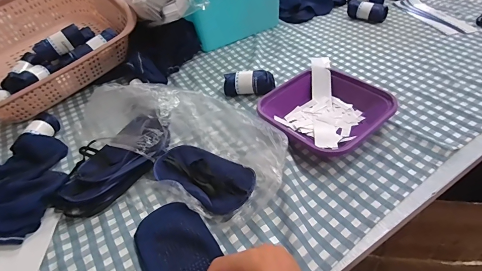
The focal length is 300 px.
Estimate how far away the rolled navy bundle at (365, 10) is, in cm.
79.8
